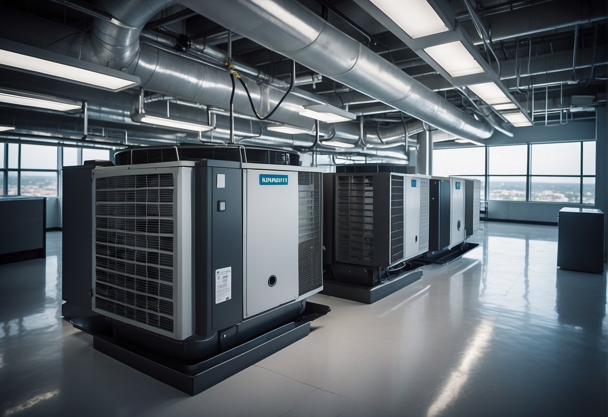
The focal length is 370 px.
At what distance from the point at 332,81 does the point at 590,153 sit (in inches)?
338

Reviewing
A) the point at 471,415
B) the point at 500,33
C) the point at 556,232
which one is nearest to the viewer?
the point at 471,415

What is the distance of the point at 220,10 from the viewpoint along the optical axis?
7.24 feet

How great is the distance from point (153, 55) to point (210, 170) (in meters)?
2.08

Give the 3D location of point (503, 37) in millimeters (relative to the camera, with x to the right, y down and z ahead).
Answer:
(2067, -1774, 3803)

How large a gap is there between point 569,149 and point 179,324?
12382 mm

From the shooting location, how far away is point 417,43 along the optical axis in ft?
8.71

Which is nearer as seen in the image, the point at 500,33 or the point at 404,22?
the point at 404,22

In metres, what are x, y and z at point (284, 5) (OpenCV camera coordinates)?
(-0.13, -1.33, 2.41)

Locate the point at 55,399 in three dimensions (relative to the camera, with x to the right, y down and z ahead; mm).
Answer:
(-1430, 1099, 2115)

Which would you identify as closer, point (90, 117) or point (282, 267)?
point (282, 267)

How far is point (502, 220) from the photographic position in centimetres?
1179

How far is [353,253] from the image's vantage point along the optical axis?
4.09 metres

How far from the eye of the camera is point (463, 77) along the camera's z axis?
354 centimetres

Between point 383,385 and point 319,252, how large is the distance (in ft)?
3.79

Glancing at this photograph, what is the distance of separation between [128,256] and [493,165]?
40.9ft

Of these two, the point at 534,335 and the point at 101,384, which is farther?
the point at 534,335

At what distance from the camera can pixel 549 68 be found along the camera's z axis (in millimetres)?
4762

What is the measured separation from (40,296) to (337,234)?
3.41 meters

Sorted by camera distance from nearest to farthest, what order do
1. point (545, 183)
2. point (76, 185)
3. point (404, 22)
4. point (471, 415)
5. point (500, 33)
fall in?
1. point (471, 415)
2. point (404, 22)
3. point (76, 185)
4. point (500, 33)
5. point (545, 183)

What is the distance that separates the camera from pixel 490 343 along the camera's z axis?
289 cm

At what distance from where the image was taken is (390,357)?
2662mm

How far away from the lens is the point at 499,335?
120 inches
